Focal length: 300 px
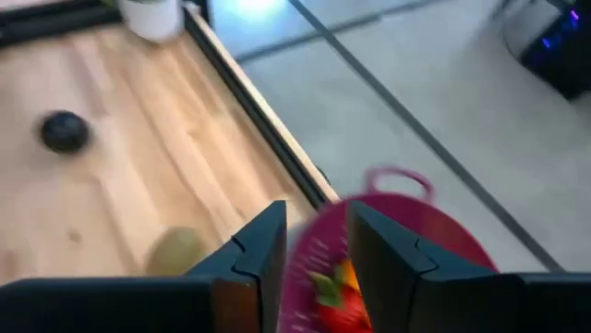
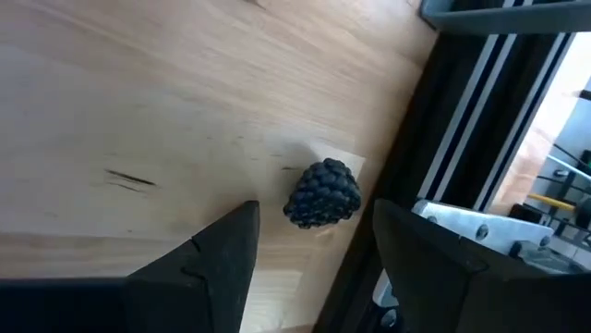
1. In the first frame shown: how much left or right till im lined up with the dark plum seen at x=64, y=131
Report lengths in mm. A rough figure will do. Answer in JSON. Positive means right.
{"right_mm": -306}
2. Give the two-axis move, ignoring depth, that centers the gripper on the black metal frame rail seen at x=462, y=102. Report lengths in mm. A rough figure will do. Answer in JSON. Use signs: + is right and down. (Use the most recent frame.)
{"right_mm": 54, "down_mm": -38}
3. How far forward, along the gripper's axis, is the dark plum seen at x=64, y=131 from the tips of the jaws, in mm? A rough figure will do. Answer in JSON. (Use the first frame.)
{"value_mm": 278}
